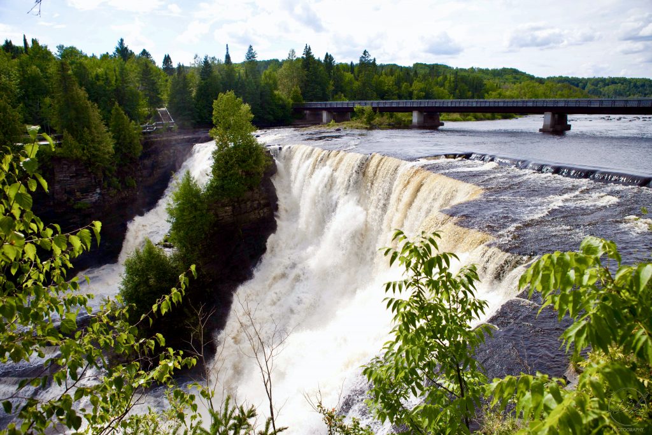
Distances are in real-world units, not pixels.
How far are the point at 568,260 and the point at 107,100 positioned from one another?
51.8m

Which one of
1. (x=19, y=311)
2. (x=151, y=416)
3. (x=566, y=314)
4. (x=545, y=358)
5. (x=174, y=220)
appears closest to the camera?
(x=19, y=311)

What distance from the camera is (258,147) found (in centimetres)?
2980

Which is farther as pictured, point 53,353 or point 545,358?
point 53,353

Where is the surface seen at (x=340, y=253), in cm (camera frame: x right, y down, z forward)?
(80, 191, 2366)

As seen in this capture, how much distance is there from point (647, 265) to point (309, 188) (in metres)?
26.7

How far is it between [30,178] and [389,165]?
21532mm

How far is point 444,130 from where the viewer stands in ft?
160

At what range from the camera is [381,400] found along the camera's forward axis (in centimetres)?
449

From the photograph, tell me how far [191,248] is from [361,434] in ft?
69.9

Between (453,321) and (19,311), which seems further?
(453,321)

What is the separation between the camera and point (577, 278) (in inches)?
104

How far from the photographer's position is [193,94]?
58.6 meters

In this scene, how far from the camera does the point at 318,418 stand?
11484 mm

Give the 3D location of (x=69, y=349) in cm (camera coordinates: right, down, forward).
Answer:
(-197, 101, 339)

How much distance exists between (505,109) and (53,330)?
48.4 m

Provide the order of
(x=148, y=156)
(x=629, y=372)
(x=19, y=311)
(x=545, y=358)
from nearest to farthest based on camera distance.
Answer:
1. (x=629, y=372)
2. (x=19, y=311)
3. (x=545, y=358)
4. (x=148, y=156)

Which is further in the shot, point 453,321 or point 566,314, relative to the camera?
point 566,314

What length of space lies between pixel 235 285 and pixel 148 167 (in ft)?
54.3

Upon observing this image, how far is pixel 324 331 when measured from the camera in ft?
59.2

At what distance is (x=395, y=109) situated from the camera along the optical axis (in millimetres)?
55562

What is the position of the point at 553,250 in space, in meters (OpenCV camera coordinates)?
(6.27, 0.91, 12.15)

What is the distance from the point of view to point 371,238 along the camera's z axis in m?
22.8
